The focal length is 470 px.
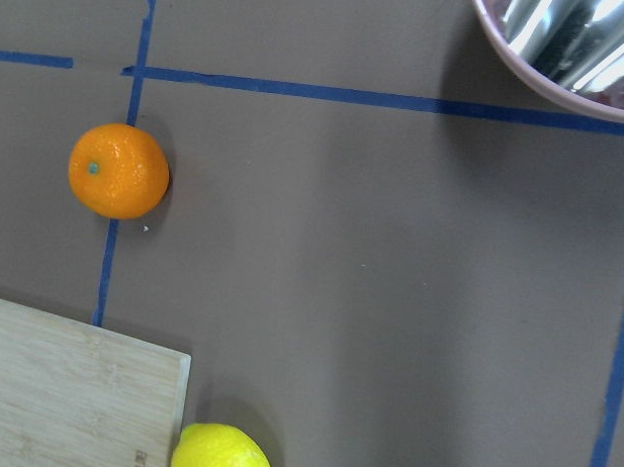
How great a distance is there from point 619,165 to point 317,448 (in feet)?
0.978

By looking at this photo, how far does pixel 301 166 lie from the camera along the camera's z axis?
0.368 metres

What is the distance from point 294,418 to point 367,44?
296 mm

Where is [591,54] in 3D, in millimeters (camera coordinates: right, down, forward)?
(153, -99, 256)

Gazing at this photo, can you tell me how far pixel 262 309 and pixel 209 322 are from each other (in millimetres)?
49

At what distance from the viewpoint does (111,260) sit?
0.417m

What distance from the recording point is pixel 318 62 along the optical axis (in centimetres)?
36.3

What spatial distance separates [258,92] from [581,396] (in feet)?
1.062

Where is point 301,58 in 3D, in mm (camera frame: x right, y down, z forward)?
(-8, -138, 367)

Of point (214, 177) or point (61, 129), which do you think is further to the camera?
point (61, 129)

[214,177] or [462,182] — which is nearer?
[462,182]

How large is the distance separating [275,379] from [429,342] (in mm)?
126

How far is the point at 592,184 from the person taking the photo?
0.312 metres

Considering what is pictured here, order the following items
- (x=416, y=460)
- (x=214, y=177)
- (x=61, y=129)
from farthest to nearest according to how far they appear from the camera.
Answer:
(x=61, y=129), (x=214, y=177), (x=416, y=460)

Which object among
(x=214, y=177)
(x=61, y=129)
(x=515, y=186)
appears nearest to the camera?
(x=515, y=186)

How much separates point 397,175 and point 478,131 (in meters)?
0.064

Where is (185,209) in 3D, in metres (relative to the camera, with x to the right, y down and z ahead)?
(-0.107, -0.020, 0.397)

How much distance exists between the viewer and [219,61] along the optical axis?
386mm

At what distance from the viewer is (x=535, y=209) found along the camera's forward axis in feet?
1.056

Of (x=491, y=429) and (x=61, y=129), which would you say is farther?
(x=61, y=129)

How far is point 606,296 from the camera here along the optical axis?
311 millimetres

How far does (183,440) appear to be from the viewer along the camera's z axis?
0.358 m

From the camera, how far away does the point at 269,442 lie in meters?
0.378
